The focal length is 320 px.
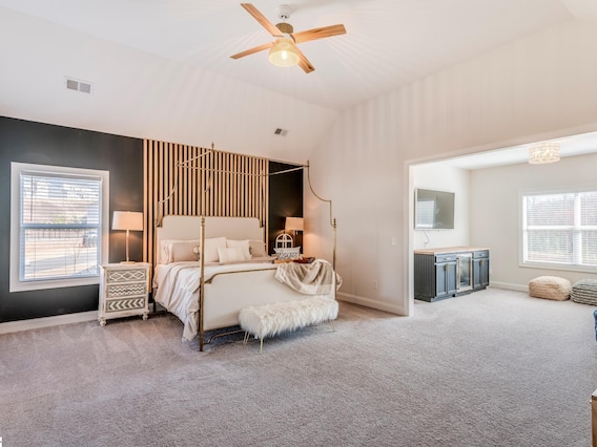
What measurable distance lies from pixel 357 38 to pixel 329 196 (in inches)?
121

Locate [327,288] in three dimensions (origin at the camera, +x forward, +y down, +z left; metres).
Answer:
(4.41, 0.88, -0.40)

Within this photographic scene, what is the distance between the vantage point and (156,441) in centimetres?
200

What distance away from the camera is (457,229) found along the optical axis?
24.4 feet

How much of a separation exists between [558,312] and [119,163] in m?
7.15

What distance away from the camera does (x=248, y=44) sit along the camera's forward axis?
372cm

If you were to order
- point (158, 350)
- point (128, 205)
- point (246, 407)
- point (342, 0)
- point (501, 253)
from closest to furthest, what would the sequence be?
point (246, 407) < point (342, 0) < point (158, 350) < point (128, 205) < point (501, 253)

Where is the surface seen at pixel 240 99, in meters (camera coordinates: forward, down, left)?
(5.04, -1.92, 0.90)

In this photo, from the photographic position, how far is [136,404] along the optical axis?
242 cm

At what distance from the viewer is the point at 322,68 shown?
169 inches

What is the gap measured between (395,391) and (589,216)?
6053 millimetres

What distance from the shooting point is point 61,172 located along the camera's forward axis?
455 centimetres

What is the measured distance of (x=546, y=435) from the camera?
199 centimetres

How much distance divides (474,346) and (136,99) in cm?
526

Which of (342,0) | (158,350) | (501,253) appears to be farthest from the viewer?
(501,253)

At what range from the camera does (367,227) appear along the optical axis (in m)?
5.46

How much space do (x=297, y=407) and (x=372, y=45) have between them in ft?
12.3

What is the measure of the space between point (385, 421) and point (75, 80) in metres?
4.85

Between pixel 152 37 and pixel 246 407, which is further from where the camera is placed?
pixel 152 37

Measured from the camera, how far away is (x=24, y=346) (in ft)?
12.0

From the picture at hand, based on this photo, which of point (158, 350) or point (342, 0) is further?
point (158, 350)

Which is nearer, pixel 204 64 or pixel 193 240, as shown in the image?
pixel 204 64

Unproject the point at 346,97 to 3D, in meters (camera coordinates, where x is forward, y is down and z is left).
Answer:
(5.26, -2.06, -0.78)
